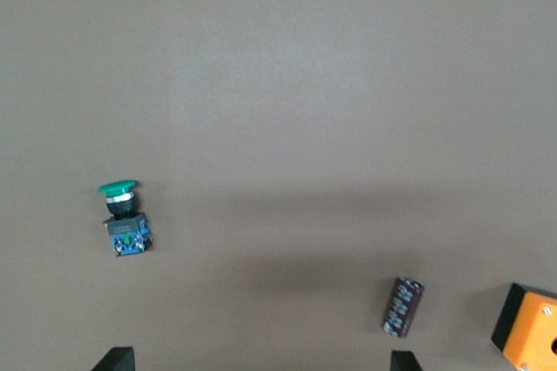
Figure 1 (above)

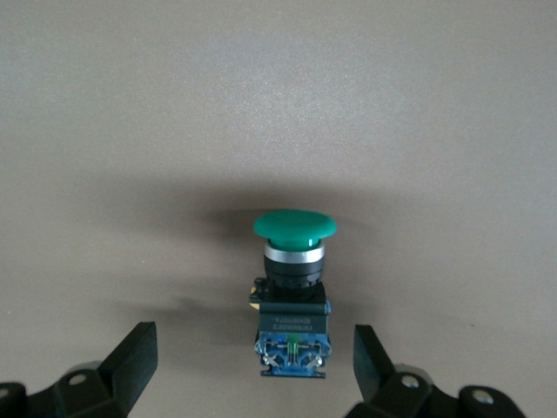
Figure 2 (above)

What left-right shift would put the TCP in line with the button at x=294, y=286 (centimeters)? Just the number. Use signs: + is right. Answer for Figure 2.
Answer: 1.7
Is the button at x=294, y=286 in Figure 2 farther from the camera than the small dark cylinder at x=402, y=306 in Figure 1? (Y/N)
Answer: N
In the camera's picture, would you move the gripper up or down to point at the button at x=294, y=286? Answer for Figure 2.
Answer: up
